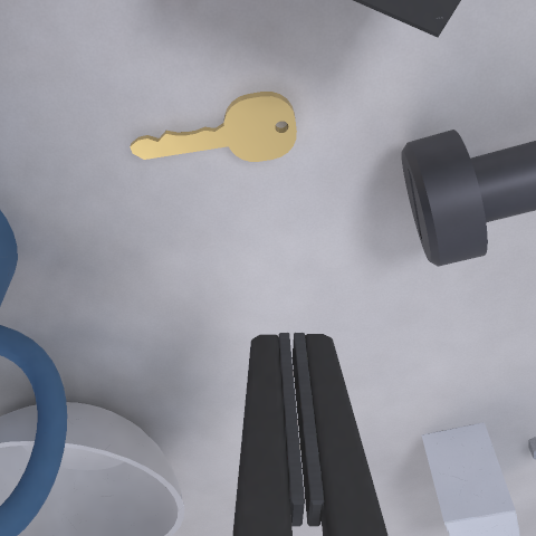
the block @ (470, 482) lateral position vs fingertips: Right: 9.4 cm.
left/right shift for the bowl @ (80, 481): Left: 9.4 cm.
end effector to the bowl @ (80, 481) axial: 7.4 cm.
end effector advance needed to reach the block @ (470, 482): 5.2 cm.
forward gripper travel left to the key @ (237, 132): 7.2 cm.
